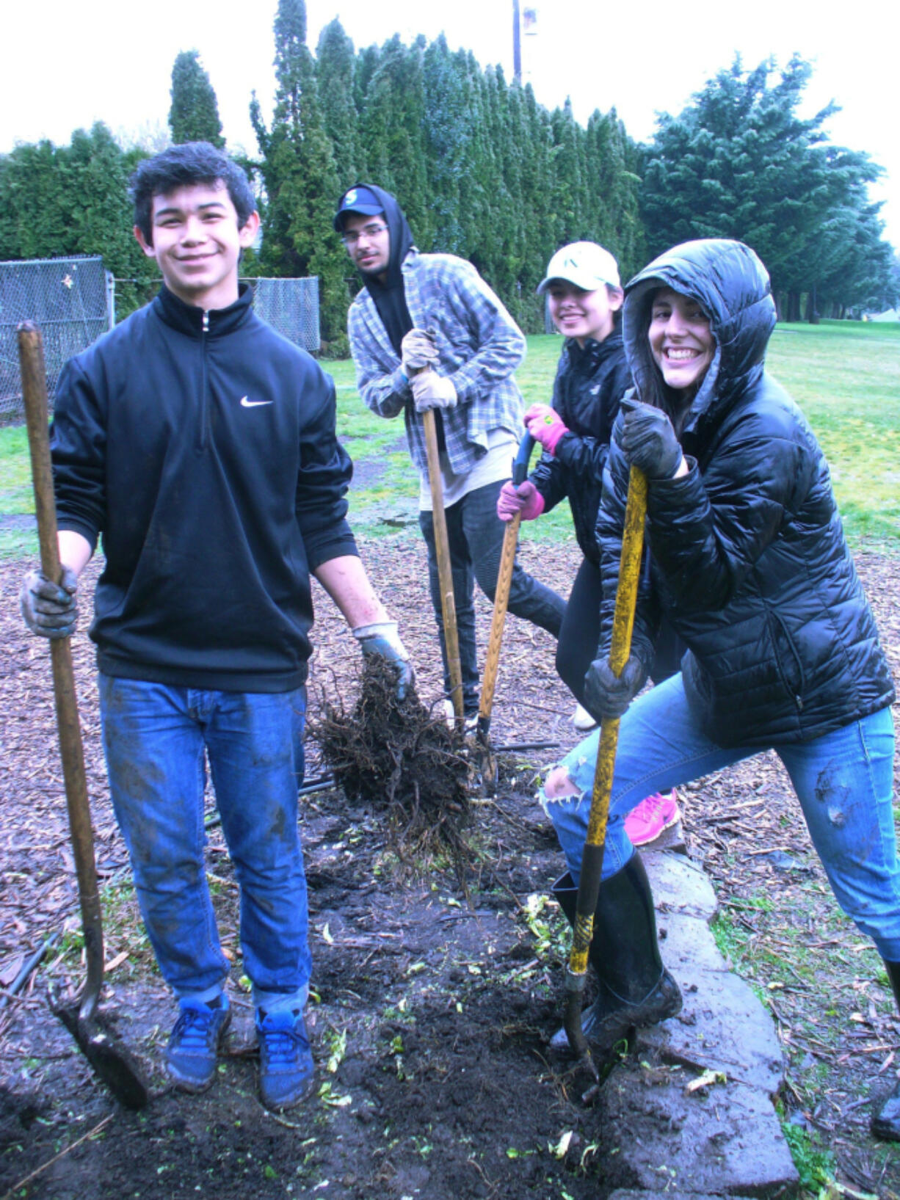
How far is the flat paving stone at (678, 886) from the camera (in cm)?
311.1
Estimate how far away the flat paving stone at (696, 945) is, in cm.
279.1
